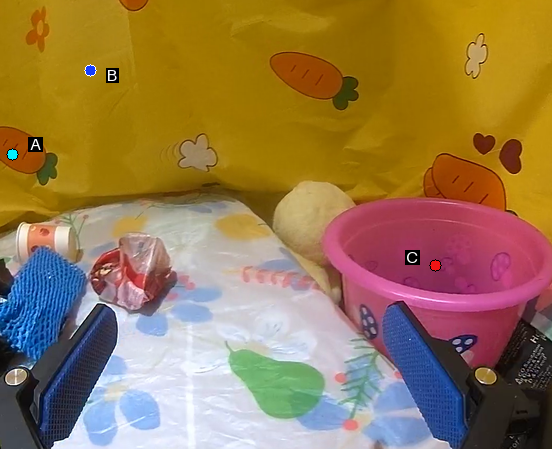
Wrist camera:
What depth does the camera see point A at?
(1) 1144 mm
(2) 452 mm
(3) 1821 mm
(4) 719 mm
(2)
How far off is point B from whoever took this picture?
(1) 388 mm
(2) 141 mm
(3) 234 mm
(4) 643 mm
(1)
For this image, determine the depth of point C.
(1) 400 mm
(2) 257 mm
(1)
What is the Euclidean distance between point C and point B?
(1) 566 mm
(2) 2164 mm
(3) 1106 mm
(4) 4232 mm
(1)
